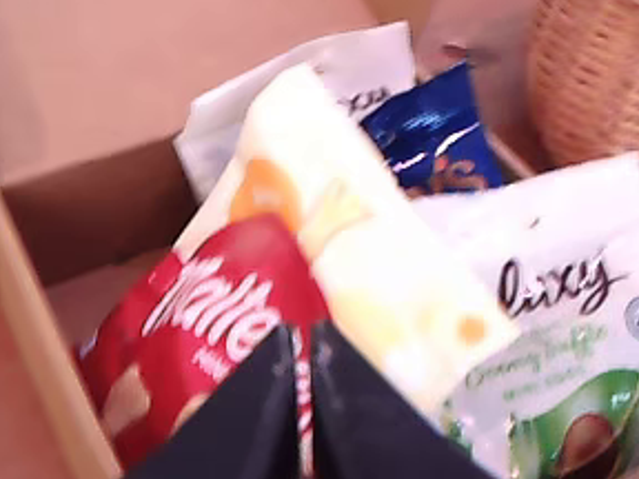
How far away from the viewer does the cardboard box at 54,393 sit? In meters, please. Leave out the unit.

0.337

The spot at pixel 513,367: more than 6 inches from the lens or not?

Yes.

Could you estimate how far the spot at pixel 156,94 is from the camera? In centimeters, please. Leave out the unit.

39.3

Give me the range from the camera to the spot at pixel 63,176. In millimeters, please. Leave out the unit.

370

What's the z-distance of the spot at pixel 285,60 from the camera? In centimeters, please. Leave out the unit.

40.2

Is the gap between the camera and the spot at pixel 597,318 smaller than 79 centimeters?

Yes.

